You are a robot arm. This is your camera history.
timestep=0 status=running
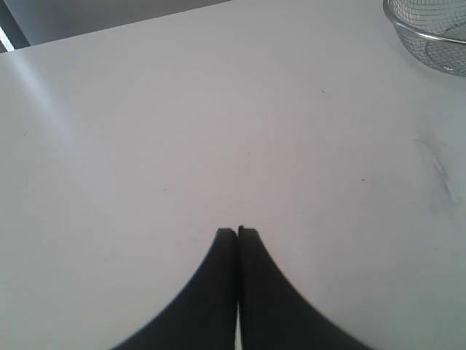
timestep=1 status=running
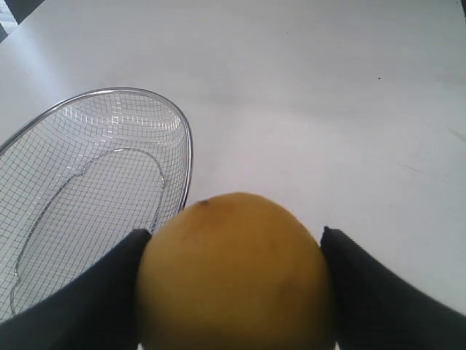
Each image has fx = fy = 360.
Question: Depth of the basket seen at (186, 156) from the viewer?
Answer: 35.9 cm

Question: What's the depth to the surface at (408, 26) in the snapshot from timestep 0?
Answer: 34.0 cm

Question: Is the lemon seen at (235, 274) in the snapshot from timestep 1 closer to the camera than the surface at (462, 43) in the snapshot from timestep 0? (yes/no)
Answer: yes

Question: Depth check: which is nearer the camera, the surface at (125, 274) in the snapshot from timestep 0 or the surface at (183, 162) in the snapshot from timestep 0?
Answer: the surface at (125, 274) in the snapshot from timestep 0

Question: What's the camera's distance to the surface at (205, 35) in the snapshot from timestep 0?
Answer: 55.3 cm

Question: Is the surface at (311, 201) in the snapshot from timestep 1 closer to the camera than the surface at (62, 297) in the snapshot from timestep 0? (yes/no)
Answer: no

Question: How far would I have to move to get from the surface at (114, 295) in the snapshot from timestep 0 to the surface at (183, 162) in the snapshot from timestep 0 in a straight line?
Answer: 13.6 cm

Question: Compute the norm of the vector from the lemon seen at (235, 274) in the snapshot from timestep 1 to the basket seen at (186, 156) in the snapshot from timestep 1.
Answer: 27.8 cm

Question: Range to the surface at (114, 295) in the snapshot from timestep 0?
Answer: 26.3 cm

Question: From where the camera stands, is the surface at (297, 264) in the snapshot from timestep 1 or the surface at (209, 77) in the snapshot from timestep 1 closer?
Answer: the surface at (297, 264) in the snapshot from timestep 1

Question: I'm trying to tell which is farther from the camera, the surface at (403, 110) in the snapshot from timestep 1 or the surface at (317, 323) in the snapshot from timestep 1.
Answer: the surface at (403, 110) in the snapshot from timestep 1

